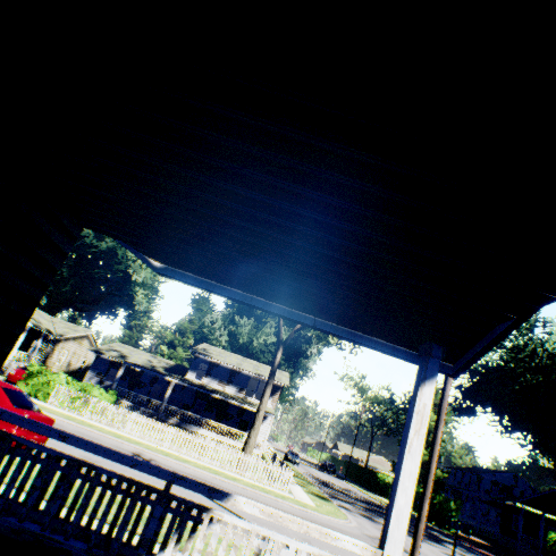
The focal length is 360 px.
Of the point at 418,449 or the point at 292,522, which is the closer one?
the point at 292,522

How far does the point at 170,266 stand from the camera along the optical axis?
17.2 feet

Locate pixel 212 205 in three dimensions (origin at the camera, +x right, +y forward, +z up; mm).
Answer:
(-591, 3373, 647)

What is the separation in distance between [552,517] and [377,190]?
4814 centimetres

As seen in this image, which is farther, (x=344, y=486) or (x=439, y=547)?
(x=344, y=486)

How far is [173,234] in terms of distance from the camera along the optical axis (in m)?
4.22

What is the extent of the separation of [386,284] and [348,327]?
1.58 meters

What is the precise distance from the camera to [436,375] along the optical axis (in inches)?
173

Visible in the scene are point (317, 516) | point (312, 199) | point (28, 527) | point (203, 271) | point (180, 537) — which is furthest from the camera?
point (317, 516)

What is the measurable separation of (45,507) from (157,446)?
48.1 ft

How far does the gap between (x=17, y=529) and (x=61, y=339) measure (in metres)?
39.8

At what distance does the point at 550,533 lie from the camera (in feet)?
67.7

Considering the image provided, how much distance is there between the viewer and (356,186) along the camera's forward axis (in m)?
2.52

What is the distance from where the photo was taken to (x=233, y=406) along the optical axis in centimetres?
3780

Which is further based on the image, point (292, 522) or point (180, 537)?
point (180, 537)

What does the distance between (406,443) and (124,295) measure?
80.7m

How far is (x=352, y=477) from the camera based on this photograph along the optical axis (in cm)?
6000

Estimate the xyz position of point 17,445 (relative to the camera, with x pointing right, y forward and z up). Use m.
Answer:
(-4.67, 6.25, -3.01)

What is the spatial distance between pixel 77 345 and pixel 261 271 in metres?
43.7

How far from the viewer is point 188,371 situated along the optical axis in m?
38.9

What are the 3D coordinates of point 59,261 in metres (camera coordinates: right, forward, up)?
(-2.83, 4.73, 0.20)

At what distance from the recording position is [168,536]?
586cm

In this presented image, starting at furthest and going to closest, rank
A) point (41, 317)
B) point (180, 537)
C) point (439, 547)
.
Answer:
point (41, 317), point (439, 547), point (180, 537)
